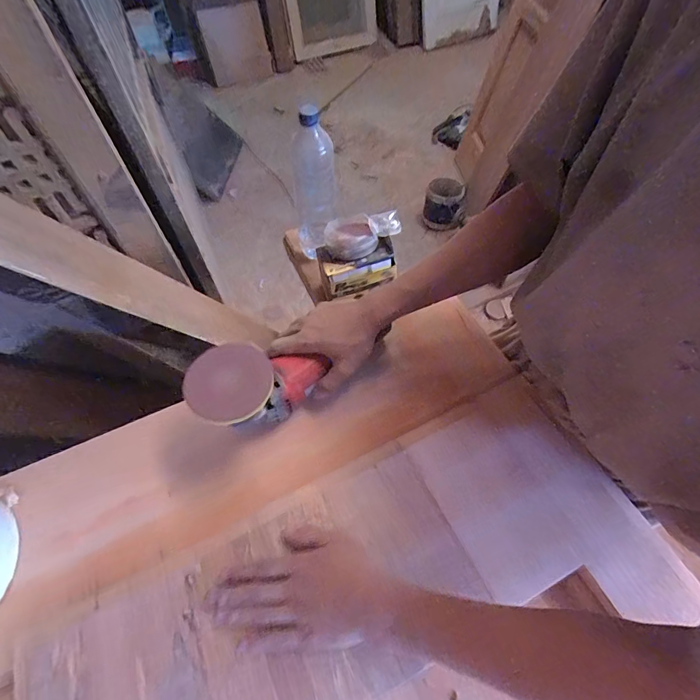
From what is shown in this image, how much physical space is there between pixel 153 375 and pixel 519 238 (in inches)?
32.04

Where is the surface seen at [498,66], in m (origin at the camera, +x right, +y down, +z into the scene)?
(0.755, -1.444, 2.008)

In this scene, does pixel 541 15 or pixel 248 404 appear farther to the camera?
pixel 541 15

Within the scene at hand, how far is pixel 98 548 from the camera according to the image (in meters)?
0.44

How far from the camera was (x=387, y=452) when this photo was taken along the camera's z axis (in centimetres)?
46.1

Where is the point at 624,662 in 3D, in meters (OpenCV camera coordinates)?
(0.165, 0.188, 0.237)

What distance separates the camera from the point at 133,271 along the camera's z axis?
72.1 centimetres

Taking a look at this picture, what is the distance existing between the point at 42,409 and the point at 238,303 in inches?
49.36

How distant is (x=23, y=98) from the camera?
1.953 ft

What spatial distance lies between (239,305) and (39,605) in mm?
1712

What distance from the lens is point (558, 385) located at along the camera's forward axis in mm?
392

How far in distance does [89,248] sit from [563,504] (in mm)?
781

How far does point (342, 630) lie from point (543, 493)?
0.25m

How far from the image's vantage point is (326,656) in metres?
0.35

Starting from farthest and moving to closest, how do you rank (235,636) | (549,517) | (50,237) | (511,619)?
(50,237) > (549,517) > (235,636) > (511,619)

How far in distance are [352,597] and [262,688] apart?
0.10m

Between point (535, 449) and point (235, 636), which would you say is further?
point (535, 449)

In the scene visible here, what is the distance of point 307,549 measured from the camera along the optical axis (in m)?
0.40

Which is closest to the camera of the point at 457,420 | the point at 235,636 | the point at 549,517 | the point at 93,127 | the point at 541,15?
the point at 235,636

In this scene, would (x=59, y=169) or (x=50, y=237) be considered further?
(x=59, y=169)

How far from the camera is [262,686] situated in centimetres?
34.7

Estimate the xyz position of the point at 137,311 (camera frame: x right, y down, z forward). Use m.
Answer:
(-0.364, -0.065, 0.675)

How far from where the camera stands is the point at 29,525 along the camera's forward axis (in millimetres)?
460
